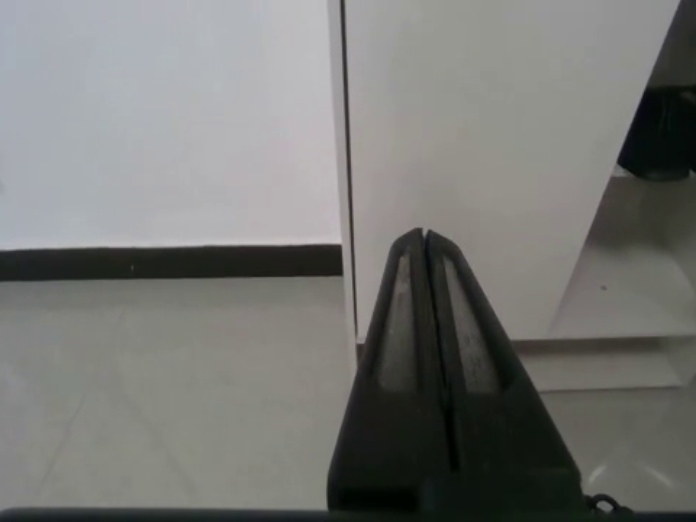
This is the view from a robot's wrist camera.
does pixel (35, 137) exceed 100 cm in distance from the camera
no
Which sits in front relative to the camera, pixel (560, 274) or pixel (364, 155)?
pixel (364, 155)
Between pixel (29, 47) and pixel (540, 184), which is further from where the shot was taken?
pixel (29, 47)
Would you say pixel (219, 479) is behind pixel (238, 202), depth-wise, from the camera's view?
no
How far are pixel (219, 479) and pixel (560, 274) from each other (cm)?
approximately 45.8 cm
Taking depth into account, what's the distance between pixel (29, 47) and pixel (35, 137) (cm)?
approximately 11.6 cm
